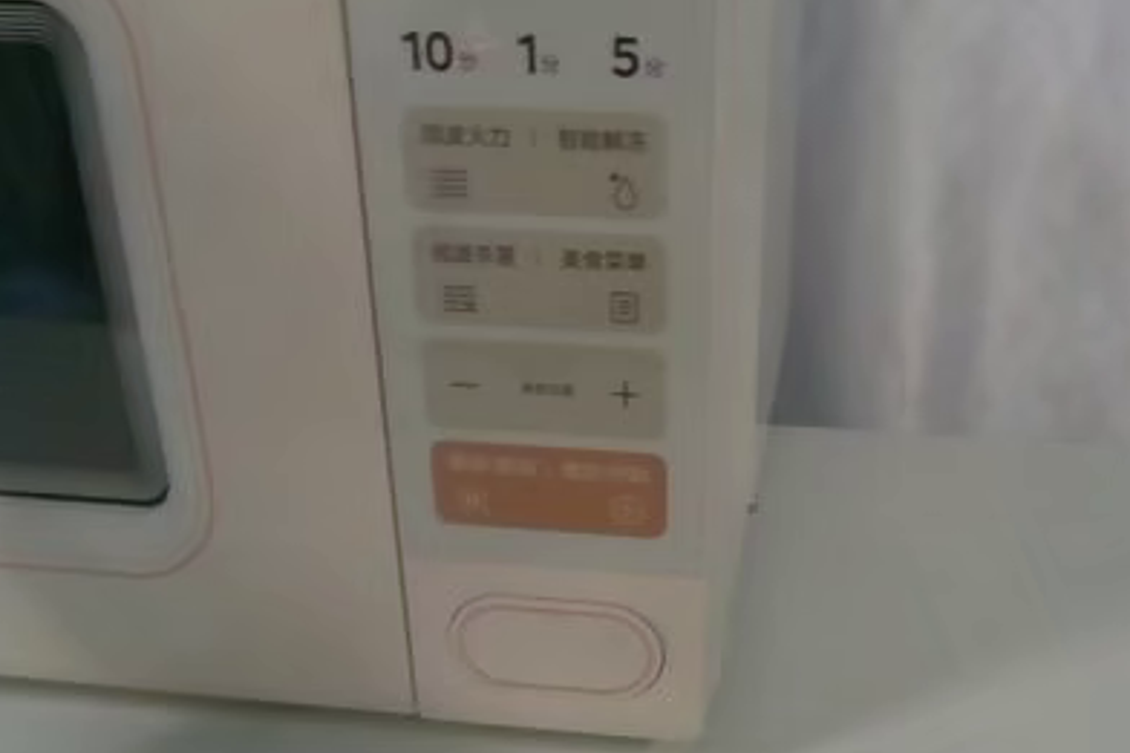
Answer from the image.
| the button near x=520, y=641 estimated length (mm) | 58 |
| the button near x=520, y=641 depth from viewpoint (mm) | 301 |
